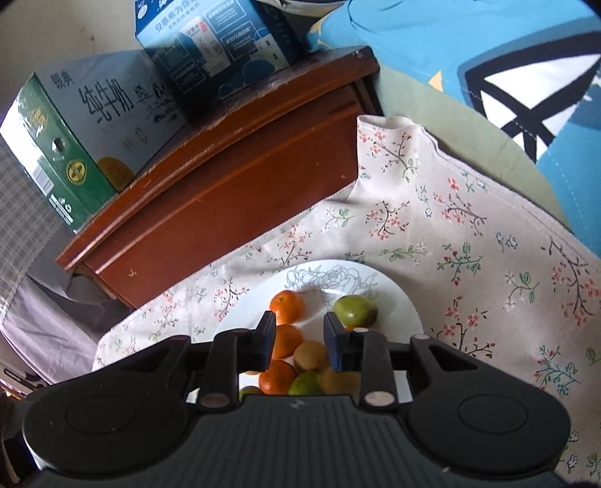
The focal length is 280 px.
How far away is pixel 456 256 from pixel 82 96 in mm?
442

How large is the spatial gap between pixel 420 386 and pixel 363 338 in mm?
32

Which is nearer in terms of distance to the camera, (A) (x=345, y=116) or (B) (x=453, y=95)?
(B) (x=453, y=95)

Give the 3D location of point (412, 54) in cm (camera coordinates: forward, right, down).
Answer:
(15.6, 8.6, -14.7)

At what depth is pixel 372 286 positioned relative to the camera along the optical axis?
9.10 inches

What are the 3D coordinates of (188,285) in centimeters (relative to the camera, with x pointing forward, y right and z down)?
(36.7, -15.1, 4.5)

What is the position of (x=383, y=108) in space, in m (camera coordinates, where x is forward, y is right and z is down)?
(0.278, 0.099, -0.164)

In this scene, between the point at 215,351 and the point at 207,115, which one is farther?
the point at 207,115

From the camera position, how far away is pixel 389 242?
0.268 meters

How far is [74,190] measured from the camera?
0.816 ft

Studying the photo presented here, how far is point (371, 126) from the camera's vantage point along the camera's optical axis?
231 millimetres

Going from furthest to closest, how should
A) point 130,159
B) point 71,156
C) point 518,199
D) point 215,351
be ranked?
1. point 130,159
2. point 71,156
3. point 518,199
4. point 215,351

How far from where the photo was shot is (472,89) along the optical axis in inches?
4.73

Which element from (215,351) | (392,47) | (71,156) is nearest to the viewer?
(215,351)

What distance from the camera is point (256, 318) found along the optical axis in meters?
0.272

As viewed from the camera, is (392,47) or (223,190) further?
(223,190)

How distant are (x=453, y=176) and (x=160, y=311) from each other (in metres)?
0.397

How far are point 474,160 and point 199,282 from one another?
0.341 metres

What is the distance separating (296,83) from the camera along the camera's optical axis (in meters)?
0.233

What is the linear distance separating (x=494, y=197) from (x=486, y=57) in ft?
0.291

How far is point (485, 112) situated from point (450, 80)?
3.4 centimetres

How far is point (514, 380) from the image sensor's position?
0.051m

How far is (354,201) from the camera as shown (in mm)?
322
